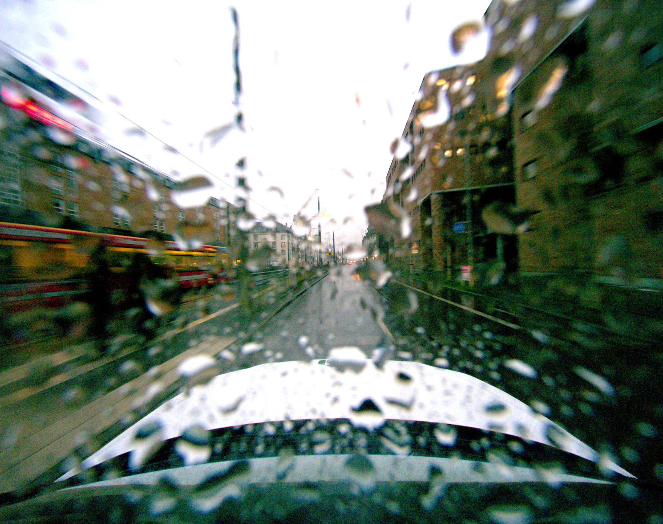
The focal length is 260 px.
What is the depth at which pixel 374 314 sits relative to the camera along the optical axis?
25.3ft

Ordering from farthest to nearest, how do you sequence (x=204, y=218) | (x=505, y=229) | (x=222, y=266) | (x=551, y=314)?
1. (x=204, y=218)
2. (x=505, y=229)
3. (x=222, y=266)
4. (x=551, y=314)

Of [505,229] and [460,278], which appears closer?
[460,278]

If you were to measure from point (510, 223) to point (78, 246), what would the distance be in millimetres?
29371

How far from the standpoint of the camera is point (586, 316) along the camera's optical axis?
6676mm

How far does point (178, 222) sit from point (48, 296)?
51371 mm

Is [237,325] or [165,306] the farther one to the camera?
[237,325]

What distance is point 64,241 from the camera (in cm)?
906

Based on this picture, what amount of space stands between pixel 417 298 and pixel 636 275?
15.9m

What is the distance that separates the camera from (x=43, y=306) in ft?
27.5

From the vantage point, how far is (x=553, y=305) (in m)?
8.36

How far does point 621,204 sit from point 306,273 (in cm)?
1682

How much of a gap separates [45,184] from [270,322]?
516 cm

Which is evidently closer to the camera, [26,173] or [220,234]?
[26,173]

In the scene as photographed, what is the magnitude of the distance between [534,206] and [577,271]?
4.61 m

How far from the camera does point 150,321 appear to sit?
16.1 feet

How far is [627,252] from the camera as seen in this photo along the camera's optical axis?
11.2 m

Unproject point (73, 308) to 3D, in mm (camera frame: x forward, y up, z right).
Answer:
(9357, -1624, -9205)

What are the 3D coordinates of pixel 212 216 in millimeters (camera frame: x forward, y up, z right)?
(67388, 11754, -30790)

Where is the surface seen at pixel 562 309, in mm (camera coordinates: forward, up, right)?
(7698, -1407, 6969)

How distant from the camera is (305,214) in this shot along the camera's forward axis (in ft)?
64.8

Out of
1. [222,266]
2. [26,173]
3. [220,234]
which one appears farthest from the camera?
[220,234]

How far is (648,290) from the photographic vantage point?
9.73m
